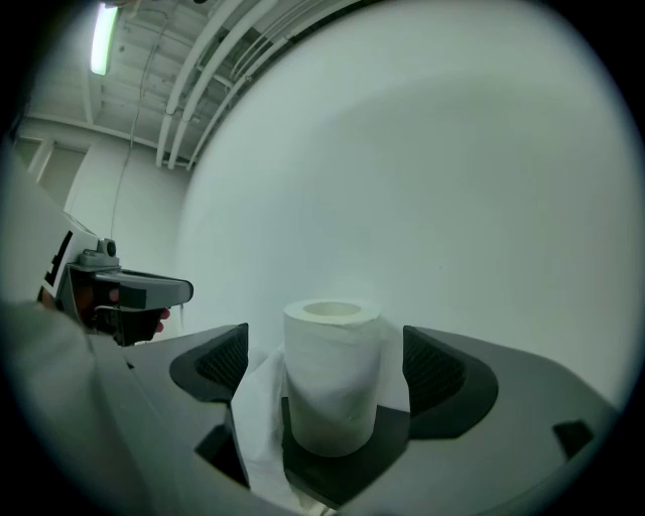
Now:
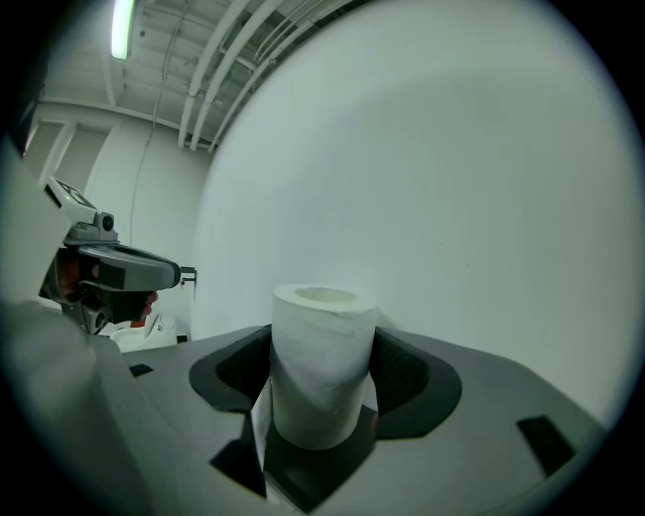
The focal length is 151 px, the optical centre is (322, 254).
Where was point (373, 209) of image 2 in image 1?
[355, 221]
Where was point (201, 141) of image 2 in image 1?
[178, 160]
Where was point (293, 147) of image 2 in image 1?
[276, 165]
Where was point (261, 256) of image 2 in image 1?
[252, 271]
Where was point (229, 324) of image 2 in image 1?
hidden
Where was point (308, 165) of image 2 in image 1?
[293, 183]
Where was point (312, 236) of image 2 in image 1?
[302, 249]
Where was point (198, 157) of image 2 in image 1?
[175, 176]
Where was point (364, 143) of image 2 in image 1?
[343, 162]
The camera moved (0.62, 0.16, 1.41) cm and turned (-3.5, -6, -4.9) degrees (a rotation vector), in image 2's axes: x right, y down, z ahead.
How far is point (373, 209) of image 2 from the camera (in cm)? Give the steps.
Same point in image 1: (355, 221)
Lens distortion: small
With the camera's turn undone = (355, 221) rotated by (3.5, 6, 4.9) degrees = (376, 214)
Parallax in y = 214 - 209 = 5 px, too small to triangulate
Depth ~ 11.8 cm
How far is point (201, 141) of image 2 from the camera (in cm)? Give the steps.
Same point in image 1: (178, 160)
Lens distortion: too large to triangulate
Depth ~ 133.3 cm
